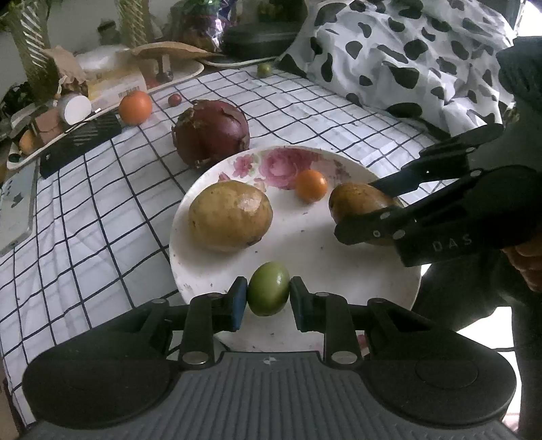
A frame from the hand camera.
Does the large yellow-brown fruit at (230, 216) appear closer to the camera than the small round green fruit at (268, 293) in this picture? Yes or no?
no
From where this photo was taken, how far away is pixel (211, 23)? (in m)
0.383 metres
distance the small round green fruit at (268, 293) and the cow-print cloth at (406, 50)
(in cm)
59.2 centimetres
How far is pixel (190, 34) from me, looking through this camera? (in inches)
15.6 inches
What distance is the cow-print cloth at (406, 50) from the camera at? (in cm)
40.1 centimetres
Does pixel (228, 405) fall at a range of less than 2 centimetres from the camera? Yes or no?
no
